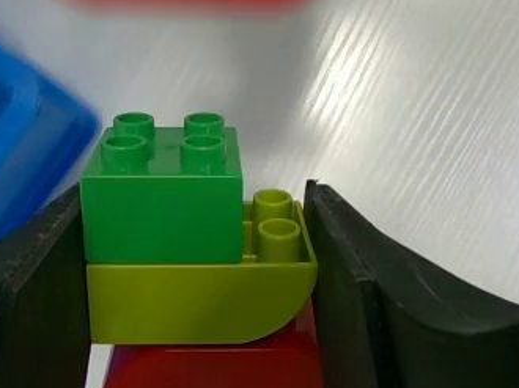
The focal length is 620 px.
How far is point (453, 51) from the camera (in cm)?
28.2
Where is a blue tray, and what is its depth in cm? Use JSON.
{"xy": [16, 120], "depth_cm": 21.4}
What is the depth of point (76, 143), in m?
0.284
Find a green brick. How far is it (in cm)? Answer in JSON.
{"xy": [159, 187], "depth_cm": 12.0}
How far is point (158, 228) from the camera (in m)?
0.123
